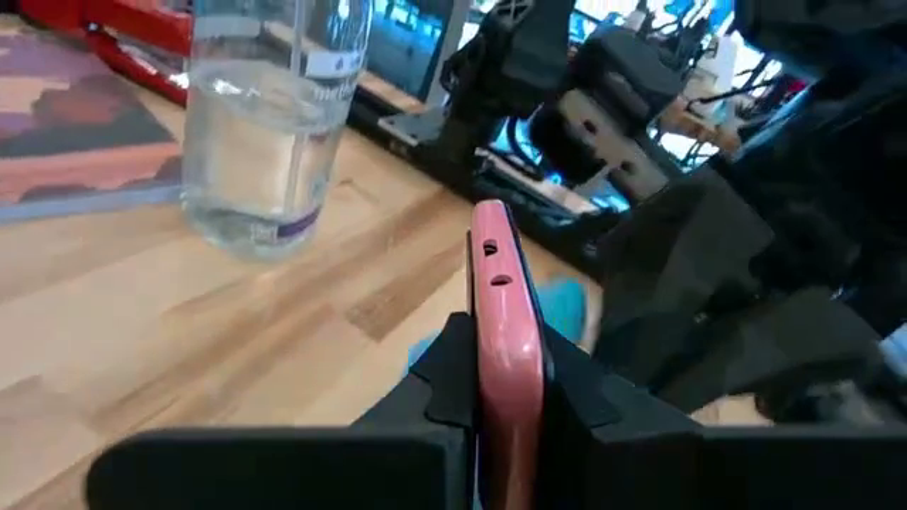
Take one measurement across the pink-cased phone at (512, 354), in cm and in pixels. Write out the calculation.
True size ≈ 1.1 cm
Edges: (480, 356), (542, 353)
Size in pixels = sqrt((542 - 480)^2 + (356 - 353)^2) = 62 px
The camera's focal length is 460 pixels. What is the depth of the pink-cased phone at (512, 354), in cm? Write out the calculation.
Depth = focal length * true size / size in pixels = 460 * 1.1 / 62 = 8.2 cm
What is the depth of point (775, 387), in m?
0.147
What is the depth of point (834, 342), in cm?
14.6
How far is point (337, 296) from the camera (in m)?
0.284
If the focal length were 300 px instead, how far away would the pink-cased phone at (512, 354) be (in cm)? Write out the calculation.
Depth = focal length * true size / size in pixels = 300 * 1.1 / 62 = 5.3 cm
